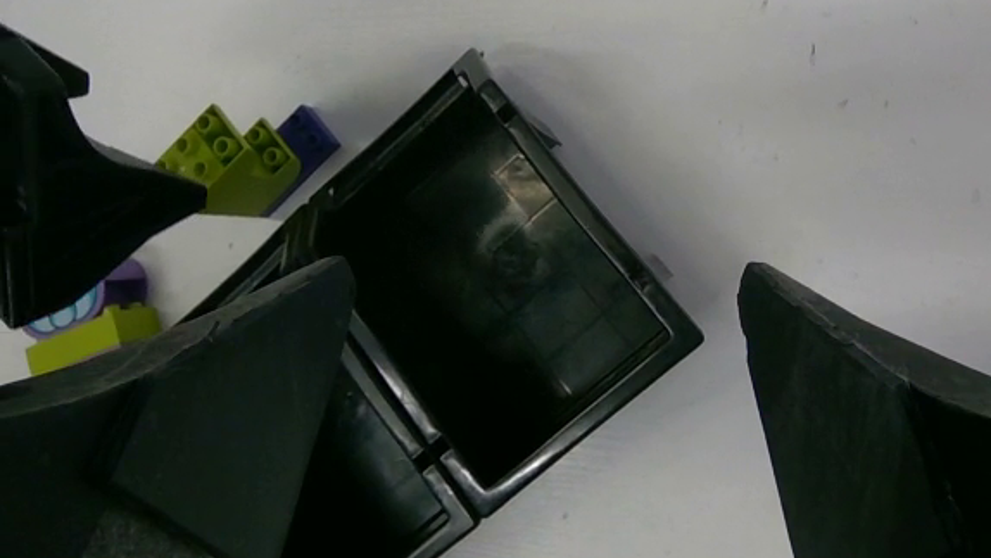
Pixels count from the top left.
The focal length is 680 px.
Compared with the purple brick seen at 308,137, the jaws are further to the right in the image.
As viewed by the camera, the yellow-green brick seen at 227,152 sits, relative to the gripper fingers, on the left.
